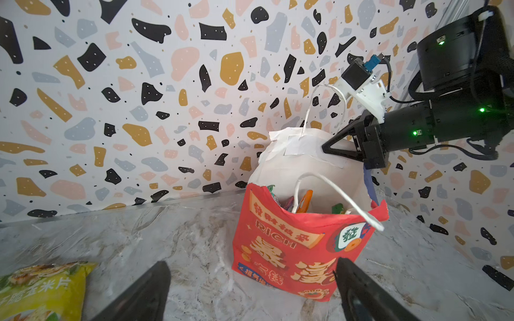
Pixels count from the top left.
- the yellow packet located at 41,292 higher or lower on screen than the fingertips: lower
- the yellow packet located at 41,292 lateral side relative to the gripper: left
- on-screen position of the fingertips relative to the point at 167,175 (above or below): below
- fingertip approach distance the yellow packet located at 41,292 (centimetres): 10.1
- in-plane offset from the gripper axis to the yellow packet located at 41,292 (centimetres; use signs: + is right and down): -32.3, 19.3
